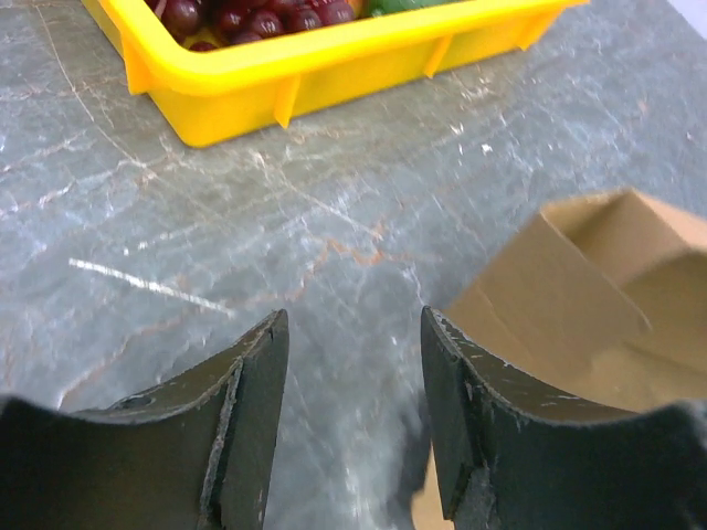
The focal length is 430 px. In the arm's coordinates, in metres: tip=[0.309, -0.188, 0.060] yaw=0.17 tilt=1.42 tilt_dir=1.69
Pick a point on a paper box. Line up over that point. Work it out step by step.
Paper box: pixel (597, 298)
Going straight down, the gripper lands at: (320, 367)
Gap right in the picture ~ 0.075 m
Gap up in the picture ~ 0.004 m
Picture right, in the arm's axes = (cos(yaw), sin(yaw)) = (cos(0.17), sin(0.17)) = (0.986, 0.169)
Picture up, in the arm's axes = (-sin(yaw), cos(yaw)) = (-0.169, 0.986)
Move = gap right * picture right + gap up * picture up = 0.075 * (0.986, 0.169) + 0.004 * (-0.169, 0.986) = (0.073, 0.017) m
Target = tip + move = (0.309, -0.188) + (0.073, 0.017) = (0.382, -0.171) m
Length of the move = sqrt(0.073**2 + 0.017**2) = 0.075 m
Lined up to begin with (within 0.02 m)? 0.075 >= 0.02, so no
